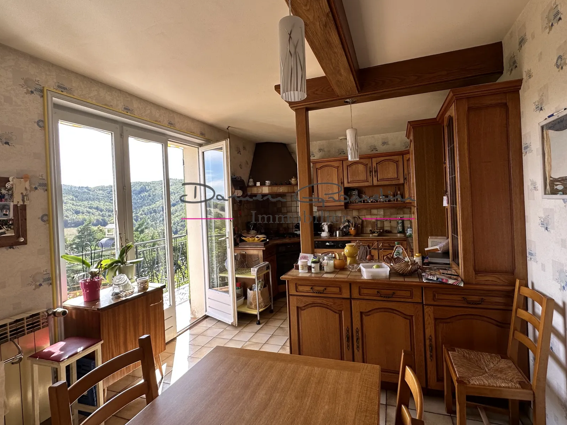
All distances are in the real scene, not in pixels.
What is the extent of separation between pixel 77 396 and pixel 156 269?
2.32 m

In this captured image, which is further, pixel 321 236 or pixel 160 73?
pixel 321 236

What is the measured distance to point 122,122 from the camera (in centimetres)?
288

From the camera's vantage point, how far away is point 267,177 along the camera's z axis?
5.02m

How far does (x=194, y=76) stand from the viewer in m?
2.45

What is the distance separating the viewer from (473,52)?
209 cm

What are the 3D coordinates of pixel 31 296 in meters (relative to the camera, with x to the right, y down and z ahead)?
(-1.66, 0.55, 2.05)

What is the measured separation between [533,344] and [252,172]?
426cm

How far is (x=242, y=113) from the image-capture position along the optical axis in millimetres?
3564

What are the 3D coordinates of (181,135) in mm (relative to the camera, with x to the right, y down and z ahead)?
(-1209, -928, 3541)

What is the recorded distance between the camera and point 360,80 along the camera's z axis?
2.42 meters

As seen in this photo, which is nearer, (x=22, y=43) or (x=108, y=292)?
(x=22, y=43)

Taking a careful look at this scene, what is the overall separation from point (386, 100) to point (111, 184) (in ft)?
9.70

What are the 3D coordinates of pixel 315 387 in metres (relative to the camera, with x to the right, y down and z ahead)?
(0.13, 0.69, 1.19)

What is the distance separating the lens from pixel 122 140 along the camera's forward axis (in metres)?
2.86

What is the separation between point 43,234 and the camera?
2116 millimetres

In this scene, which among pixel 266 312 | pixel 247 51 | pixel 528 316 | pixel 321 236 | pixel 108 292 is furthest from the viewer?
pixel 321 236

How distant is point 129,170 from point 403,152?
3751 millimetres

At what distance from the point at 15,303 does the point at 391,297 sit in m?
2.48

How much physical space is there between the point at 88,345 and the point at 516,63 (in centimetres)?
339

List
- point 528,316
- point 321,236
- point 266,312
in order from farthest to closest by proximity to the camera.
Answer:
point 321,236, point 266,312, point 528,316

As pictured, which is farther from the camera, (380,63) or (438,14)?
(380,63)

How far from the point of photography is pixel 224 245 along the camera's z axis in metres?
3.88
